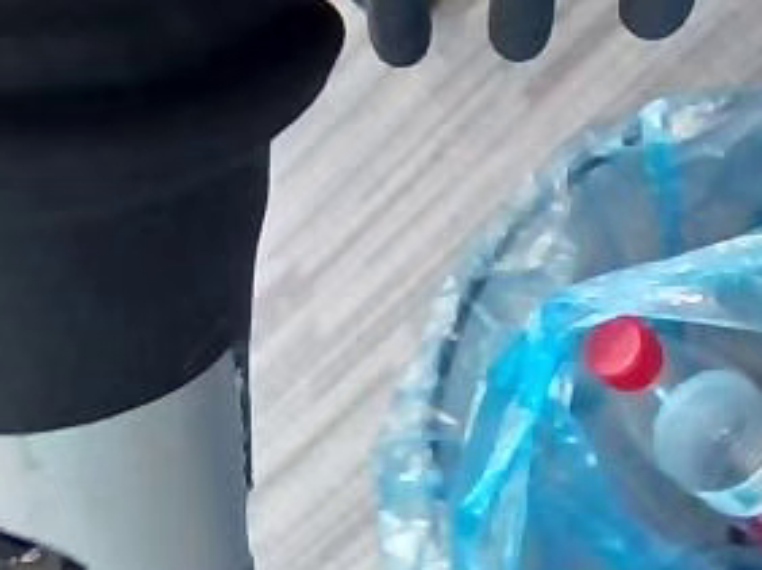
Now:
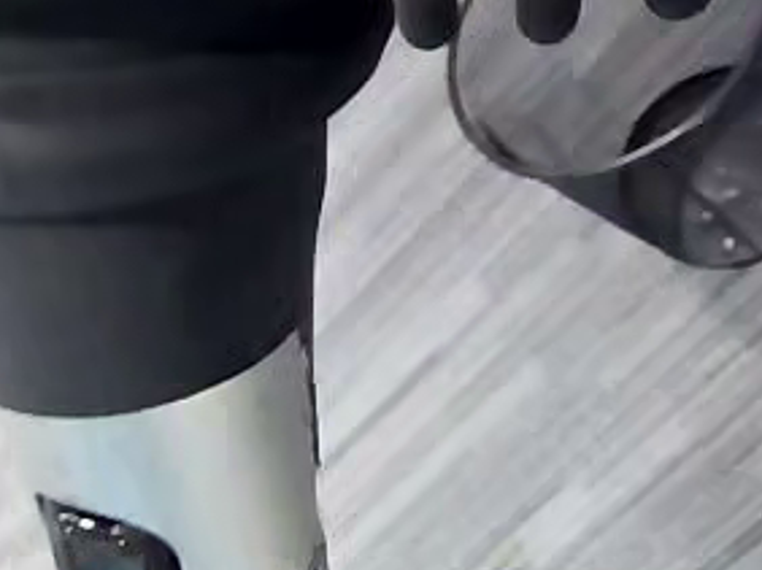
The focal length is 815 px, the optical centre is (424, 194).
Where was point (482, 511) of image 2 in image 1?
out of view
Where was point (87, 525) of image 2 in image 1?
on the gripper
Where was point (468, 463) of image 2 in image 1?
out of view
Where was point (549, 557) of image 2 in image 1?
out of view
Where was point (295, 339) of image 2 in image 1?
on the gripper
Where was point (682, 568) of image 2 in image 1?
out of view
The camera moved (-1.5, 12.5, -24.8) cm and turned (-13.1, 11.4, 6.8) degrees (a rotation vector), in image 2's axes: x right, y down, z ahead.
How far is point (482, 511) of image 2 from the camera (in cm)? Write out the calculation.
In image 1: out of view, so can't triangulate
Estimated depth ≈ 69.8 cm
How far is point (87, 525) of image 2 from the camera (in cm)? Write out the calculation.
In image 1: it moves with the camera, so can't triangulate
Estimated depth ≈ 7.2 cm
